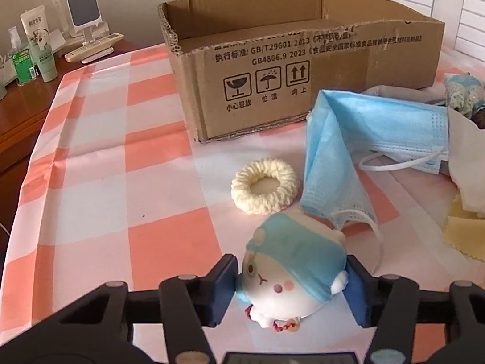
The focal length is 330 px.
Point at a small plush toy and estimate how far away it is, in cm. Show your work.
Location: (294, 258)
Opposite edges: (246, 252), (333, 295)
Size in the image = √((333 - 246)² + (295 - 252)²) = 97 px
Actual size ≈ 3.8 cm
Distance from the camera = focal length · actual size / size in the image = 330 · 3.8 / 97 = 12.9 cm
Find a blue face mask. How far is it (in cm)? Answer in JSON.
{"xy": [349, 126], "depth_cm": 21.4}
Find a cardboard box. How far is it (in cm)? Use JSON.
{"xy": [252, 55], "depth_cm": 21.6}
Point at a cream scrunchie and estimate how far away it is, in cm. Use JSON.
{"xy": [270, 202], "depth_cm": 19.4}
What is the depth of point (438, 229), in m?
0.19
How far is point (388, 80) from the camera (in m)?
0.29
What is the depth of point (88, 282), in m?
0.16
